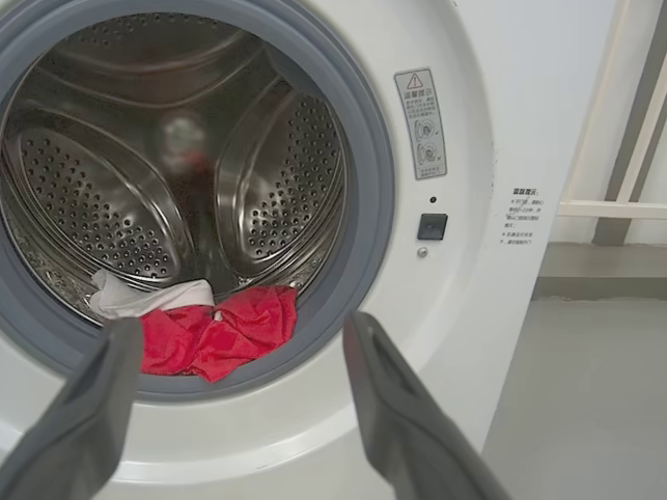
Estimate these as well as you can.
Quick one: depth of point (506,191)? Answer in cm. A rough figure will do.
40 centimetres
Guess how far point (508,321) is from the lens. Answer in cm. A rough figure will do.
44 centimetres
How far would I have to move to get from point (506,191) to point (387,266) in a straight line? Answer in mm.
104 millimetres
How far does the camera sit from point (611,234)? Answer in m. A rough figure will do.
1.61 metres
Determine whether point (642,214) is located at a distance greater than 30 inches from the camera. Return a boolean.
True
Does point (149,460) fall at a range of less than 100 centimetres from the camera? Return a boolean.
True
